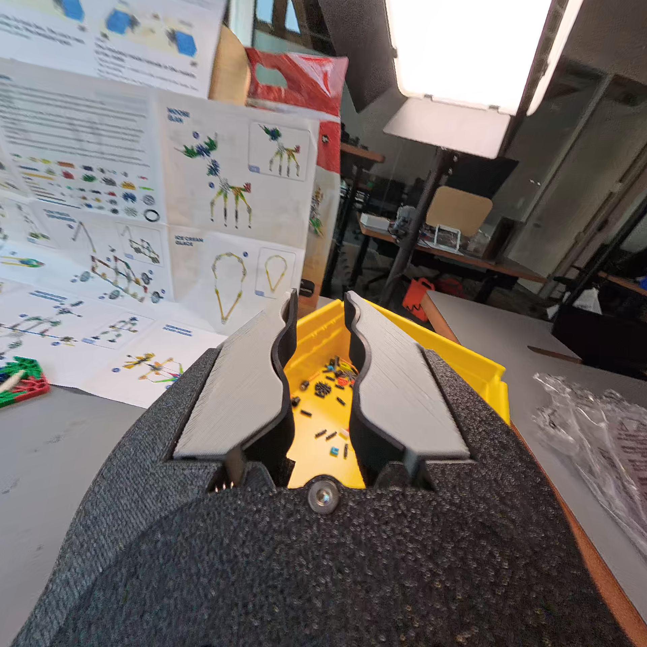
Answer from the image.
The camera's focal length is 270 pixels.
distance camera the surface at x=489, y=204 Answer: Approx. 162.7 centimetres
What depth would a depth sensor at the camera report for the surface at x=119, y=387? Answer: Approx. 28.9 centimetres
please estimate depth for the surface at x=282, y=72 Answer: Approx. 32.0 centimetres
